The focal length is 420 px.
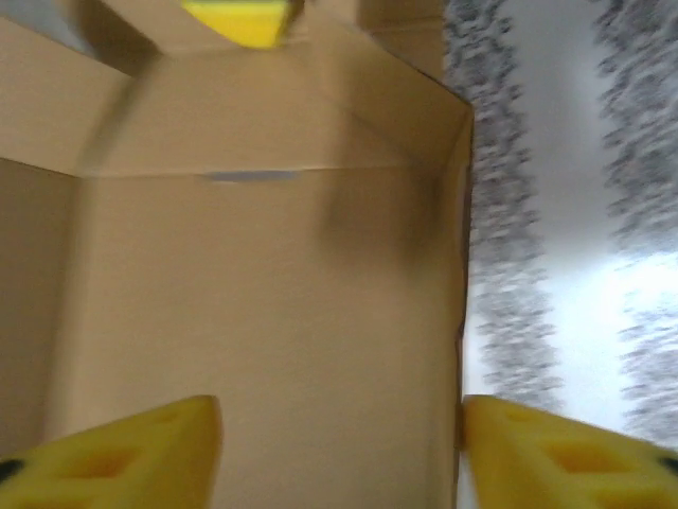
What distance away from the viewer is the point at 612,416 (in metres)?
0.41

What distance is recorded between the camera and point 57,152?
16.2 cm

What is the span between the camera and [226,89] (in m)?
0.17

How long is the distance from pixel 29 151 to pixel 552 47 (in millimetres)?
395

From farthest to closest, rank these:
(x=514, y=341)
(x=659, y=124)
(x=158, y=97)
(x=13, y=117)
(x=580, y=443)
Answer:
(x=514, y=341) → (x=659, y=124) → (x=158, y=97) → (x=13, y=117) → (x=580, y=443)

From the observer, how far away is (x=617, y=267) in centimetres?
37.7

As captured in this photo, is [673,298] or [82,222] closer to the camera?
[82,222]

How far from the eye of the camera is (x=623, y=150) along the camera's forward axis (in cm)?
35.2

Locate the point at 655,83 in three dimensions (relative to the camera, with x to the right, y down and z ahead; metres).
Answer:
(0.253, -0.140, 0.330)

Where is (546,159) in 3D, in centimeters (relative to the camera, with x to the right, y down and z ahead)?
(19.3, -9.3, 38.6)

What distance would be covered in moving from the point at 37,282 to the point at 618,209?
42.1 cm

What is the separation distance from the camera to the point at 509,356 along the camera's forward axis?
0.45 meters

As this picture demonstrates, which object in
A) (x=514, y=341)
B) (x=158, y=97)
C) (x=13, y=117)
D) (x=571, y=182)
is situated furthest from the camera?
(x=514, y=341)

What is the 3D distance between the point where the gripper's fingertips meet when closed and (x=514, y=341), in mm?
403

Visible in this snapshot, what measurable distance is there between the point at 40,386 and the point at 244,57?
0.15 metres

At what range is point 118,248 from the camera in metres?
0.17

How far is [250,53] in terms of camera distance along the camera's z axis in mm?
168

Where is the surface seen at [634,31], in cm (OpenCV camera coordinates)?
(23.5, -18.2, 32.9)

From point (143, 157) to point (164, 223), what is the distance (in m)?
0.03

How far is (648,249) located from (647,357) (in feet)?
0.34

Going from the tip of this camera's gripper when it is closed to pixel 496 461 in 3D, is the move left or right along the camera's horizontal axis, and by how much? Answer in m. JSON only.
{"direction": "right", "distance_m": 0.028}

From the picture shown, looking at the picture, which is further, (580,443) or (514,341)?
(514,341)

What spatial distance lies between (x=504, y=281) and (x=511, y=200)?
0.277 feet

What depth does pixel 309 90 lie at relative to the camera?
0.16 metres

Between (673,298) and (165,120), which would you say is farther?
(673,298)

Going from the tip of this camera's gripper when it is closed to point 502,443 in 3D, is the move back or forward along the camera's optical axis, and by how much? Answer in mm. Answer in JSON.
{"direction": "back", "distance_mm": 20}

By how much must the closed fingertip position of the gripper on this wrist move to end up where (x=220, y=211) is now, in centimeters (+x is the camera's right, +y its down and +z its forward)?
(-4.8, -5.4, 7.3)
